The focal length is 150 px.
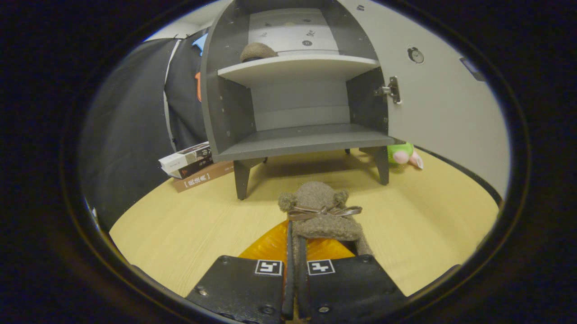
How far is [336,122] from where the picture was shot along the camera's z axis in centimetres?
44.2

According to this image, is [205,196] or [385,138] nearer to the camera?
[385,138]

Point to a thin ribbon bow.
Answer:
[321,212]

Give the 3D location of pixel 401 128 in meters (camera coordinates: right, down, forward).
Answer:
(0.177, -0.073, 0.185)

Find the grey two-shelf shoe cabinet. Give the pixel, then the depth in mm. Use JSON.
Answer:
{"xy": [297, 90], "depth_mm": 395}

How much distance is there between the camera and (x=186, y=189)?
1.224 feet

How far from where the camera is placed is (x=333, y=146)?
0.714ft

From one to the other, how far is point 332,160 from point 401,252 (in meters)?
0.360

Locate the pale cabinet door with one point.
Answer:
(441,99)

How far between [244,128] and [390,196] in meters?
0.385

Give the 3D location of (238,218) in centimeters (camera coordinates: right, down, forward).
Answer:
(-10.3, 11.1, 25.0)

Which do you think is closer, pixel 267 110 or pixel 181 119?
pixel 267 110

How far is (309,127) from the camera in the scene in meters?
0.403

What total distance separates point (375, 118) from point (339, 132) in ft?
0.345

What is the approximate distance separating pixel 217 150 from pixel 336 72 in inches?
13.14

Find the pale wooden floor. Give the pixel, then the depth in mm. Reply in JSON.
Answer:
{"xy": [180, 225], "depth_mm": 227}

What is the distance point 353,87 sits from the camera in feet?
1.127

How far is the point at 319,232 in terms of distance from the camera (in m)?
0.102

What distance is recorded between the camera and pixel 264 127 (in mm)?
450

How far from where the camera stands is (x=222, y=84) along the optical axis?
22.9 centimetres

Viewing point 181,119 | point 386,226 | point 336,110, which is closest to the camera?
point 386,226
